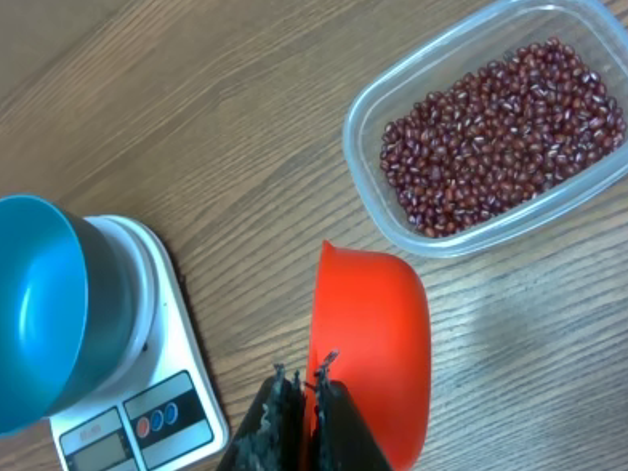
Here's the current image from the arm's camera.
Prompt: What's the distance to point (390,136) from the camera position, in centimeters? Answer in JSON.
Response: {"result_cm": 33.0}

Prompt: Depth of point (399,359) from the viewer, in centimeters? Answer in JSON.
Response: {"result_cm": 12.4}

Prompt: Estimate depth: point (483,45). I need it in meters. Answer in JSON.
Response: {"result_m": 0.303}

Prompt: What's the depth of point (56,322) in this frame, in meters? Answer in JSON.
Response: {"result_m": 0.431}

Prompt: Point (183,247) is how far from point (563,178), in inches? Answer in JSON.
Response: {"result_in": 11.6}

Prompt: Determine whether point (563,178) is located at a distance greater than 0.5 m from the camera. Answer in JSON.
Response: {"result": false}

